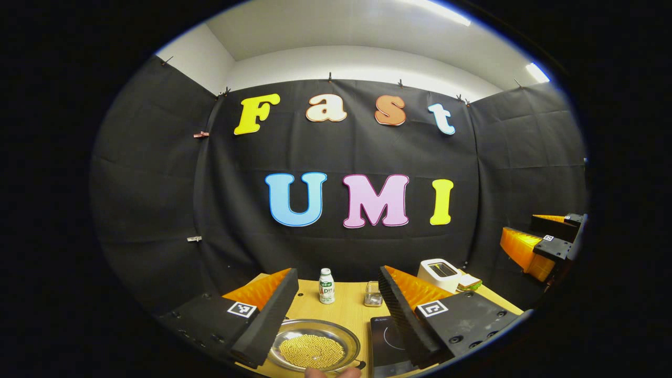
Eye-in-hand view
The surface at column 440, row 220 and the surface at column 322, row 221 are 27 in apart.
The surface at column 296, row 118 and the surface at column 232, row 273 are 46 in apart.
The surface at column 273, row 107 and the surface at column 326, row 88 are 15 in apart.
